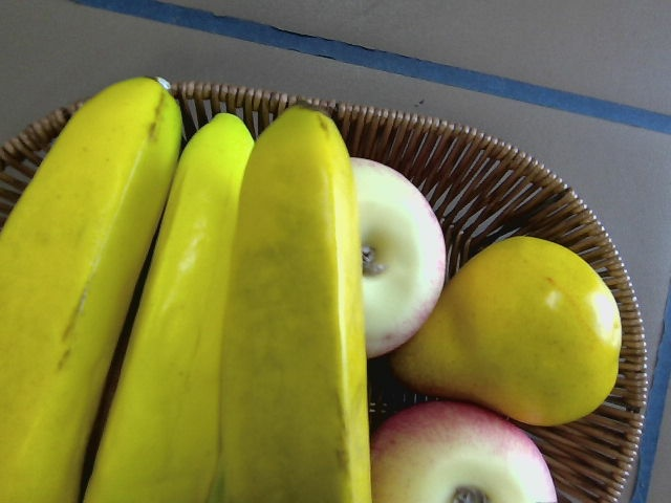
<question>Which is at a greater distance from the camera, pixel [182, 401] or pixel [179, 19]?</question>
<answer>pixel [179, 19]</answer>
<question>From this vantage point, how far off is pixel [180, 184]? Roughly is fine. Write numbers in words.</question>
<answer>sixteen centimetres</answer>
<question>Which one is closer up, pixel [272, 473] or pixel [458, 219]?</question>
<answer>pixel [272, 473]</answer>
<question>From where this photo was taken, how far away is pixel [304, 192]? Roughly is fine. Write numbers in words.</question>
<answer>thirteen centimetres</answer>
<question>Checking: how far is pixel [78, 445] from my camera right now? Roughly is fine. Write numbers in words.</question>
<answer>fourteen centimetres</answer>
<question>Estimate the true distance between pixel [458, 219] and pixel [182, 401]. Roughly is fine. Write numbers in words.</question>
<answer>sixteen centimetres</answer>
